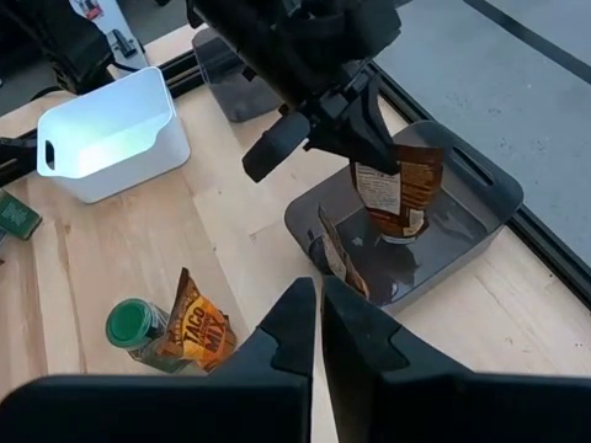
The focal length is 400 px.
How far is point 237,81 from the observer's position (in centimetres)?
54.9

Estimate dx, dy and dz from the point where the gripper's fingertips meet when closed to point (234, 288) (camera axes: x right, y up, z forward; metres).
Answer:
(-0.077, -0.059, 0.351)

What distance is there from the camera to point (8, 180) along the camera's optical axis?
0.629 metres

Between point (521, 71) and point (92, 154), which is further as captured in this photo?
point (521, 71)

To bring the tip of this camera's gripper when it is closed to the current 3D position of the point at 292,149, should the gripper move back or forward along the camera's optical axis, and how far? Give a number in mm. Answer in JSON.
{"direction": "forward", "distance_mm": 151}

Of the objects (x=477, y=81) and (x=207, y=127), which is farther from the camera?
(x=477, y=81)

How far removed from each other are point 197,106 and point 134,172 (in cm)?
16.9

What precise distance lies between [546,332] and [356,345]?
39.1 centimetres

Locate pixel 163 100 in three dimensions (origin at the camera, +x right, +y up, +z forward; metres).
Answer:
(-0.199, 0.182, 0.589)

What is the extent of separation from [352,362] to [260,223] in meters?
0.431

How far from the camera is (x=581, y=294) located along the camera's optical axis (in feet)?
1.263

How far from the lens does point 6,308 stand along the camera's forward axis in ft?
1.651

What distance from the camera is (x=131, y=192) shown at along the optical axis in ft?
1.853

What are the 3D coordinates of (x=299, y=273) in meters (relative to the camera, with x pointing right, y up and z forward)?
(0.004, -0.060, 0.454)

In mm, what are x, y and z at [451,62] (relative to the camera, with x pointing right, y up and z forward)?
(673, 692, 1755)

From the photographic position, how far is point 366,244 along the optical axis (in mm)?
456

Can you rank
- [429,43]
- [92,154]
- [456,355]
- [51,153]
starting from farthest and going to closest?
1. [429,43]
2. [92,154]
3. [51,153]
4. [456,355]

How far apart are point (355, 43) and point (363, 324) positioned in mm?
232

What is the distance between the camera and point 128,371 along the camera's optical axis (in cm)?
43.2

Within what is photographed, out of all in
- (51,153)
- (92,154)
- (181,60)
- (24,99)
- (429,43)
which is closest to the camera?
(51,153)

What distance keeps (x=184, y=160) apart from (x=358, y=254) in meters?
0.281

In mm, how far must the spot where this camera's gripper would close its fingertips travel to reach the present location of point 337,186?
322

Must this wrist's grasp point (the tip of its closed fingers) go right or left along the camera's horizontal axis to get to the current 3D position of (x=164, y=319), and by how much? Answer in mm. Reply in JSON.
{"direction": "left", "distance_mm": 131}

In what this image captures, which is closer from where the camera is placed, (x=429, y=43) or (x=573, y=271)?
(x=573, y=271)

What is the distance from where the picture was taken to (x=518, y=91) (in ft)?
5.259

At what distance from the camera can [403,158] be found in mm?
325

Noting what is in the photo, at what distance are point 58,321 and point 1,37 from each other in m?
2.555
